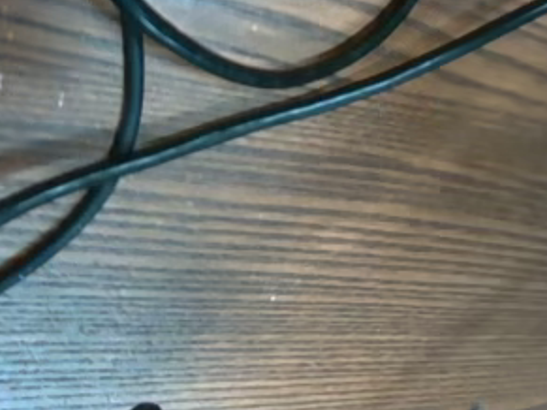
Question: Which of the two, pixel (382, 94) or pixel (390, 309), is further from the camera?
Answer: I think pixel (390, 309).

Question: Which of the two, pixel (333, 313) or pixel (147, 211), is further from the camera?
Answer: I think pixel (333, 313).

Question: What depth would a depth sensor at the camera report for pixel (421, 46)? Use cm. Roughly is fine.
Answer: Somewhere near 17 cm.

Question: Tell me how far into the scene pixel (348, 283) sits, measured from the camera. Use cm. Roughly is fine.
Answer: The camera is 19 cm from pixel (348, 283).

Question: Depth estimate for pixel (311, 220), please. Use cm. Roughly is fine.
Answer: Somewhere near 18 cm.

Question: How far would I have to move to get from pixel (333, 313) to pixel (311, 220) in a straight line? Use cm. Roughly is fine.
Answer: I get 3 cm.

